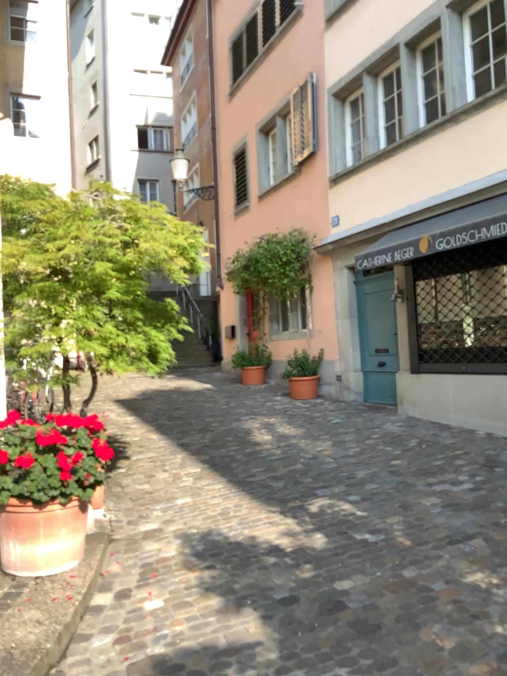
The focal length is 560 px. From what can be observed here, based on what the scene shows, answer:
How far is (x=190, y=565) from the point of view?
126 inches

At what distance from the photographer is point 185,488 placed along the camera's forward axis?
4.67 meters

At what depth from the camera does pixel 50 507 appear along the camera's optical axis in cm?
294

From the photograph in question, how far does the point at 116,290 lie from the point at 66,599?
1794 millimetres

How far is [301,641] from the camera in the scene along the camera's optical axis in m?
2.40

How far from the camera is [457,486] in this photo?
434cm

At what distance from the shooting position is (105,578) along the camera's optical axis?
10.1ft

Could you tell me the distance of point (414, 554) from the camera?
3.18 m

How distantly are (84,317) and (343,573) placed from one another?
2.16 metres

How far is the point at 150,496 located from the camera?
176 inches

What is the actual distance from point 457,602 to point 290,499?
1.76m

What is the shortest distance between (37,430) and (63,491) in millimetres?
347

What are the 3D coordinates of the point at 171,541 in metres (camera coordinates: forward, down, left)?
(3.56, 1.31, 0.53)

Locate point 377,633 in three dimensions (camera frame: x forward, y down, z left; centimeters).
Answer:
(243, 129, -53)

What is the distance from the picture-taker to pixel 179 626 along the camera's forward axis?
258cm

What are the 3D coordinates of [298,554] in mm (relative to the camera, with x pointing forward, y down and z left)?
(3287, 1283, -257)
